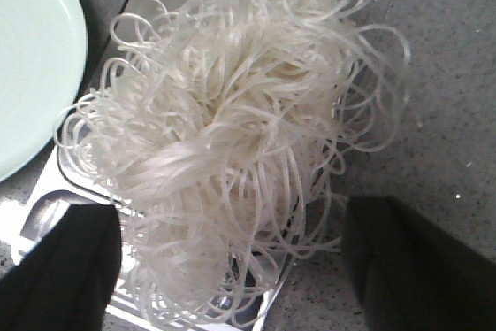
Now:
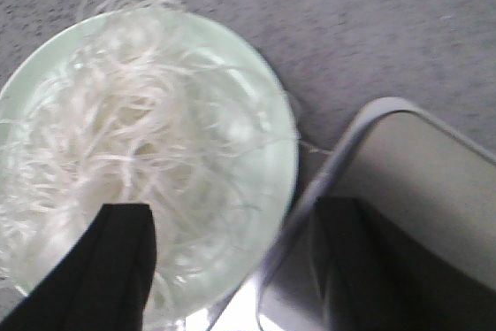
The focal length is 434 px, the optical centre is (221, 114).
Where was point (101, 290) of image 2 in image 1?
on the gripper
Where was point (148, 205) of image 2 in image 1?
on the gripper
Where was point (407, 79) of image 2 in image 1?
out of view
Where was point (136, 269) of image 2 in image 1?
on the gripper
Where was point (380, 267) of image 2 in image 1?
on the gripper
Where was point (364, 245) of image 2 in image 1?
on the gripper
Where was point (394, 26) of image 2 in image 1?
out of view
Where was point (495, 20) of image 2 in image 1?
out of view
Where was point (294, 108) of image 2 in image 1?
out of view
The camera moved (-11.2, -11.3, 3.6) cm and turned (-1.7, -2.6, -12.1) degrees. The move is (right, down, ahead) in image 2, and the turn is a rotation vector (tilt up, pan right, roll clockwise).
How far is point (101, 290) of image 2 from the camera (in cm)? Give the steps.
In image 1: it moves with the camera, so can't triangulate
Depth by eye ≈ 7.6 cm
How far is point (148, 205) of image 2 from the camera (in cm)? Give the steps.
In image 1: it moves with the camera, so can't triangulate
Depth by eye ≈ 10.7 cm
